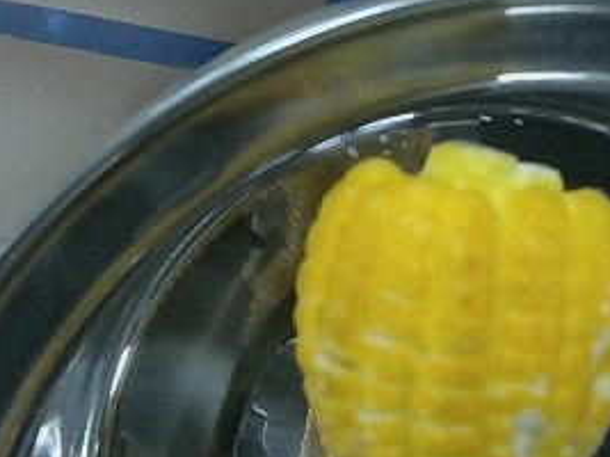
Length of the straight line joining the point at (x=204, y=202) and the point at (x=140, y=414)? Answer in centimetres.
8.8 centimetres
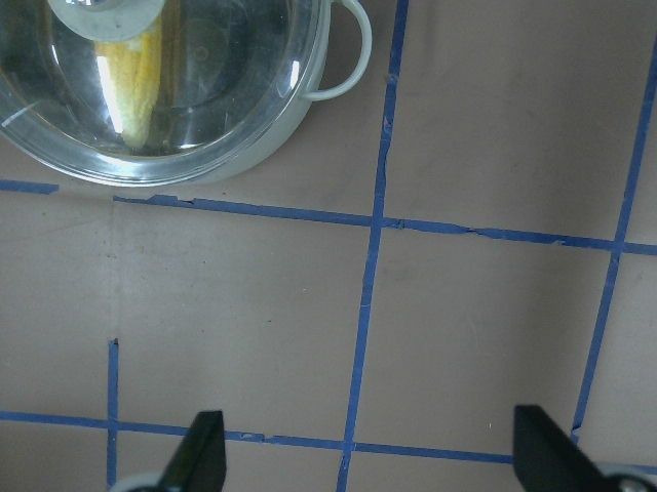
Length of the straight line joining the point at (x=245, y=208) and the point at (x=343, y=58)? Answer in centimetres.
16.3 centimetres
